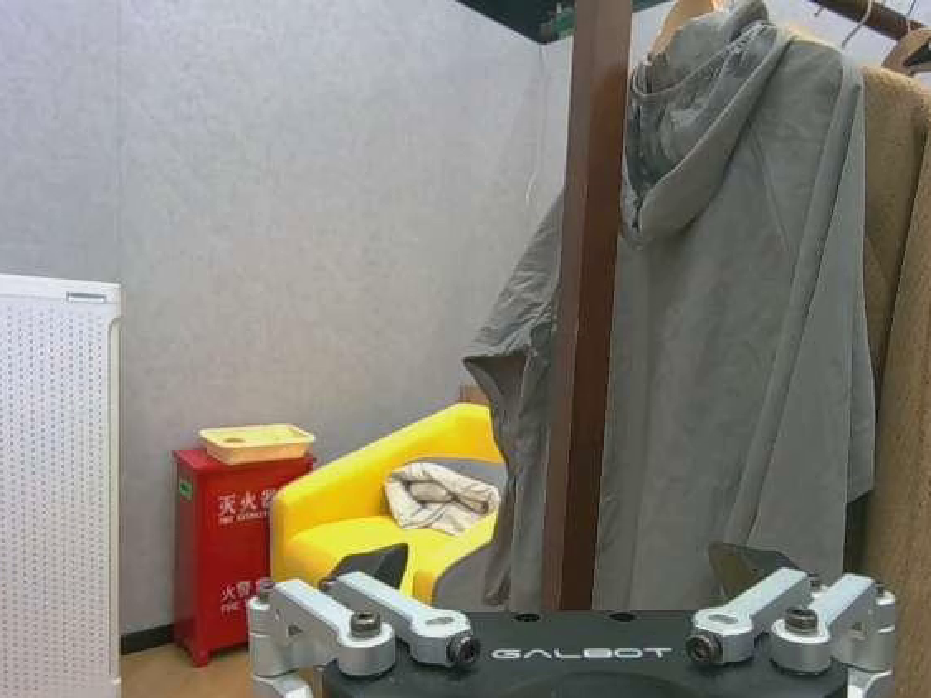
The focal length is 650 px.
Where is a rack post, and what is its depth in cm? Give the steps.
Pixel: (587, 224)
Edge pixels: (559, 303), (610, 306)
Size in the image = √((610 - 559)² + (306 - 303)²) = 51 px
Real size ≈ 4.4 cm
Depth = focal length × real size / size in the image = 650 × 4.4 / 51 = 56.1 cm
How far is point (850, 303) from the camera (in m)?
0.415
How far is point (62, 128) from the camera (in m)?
1.653
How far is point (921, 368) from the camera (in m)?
0.441
